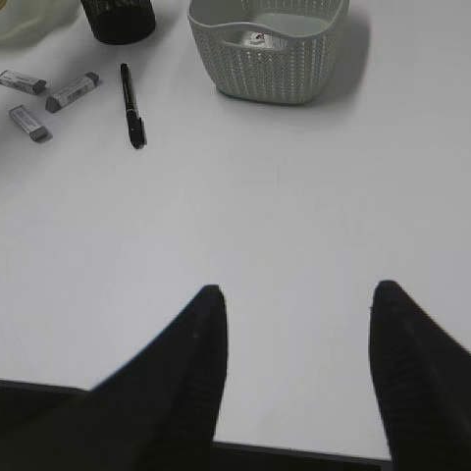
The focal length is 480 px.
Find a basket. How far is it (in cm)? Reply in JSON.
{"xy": [268, 51], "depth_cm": 45.2}
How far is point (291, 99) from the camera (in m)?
0.502
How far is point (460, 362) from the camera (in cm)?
8.3
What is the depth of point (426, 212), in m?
0.423
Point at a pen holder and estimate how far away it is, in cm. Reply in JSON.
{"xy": [120, 22], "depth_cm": 56.7}
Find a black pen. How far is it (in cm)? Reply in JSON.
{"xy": [134, 123], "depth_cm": 48.8}
